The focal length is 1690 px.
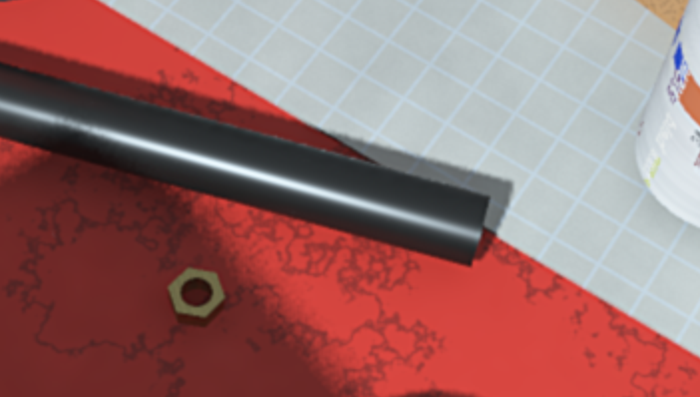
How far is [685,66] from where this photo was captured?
531mm

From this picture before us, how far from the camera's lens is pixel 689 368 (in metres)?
0.560

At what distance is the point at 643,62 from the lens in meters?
0.618

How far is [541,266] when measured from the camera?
0.575 meters

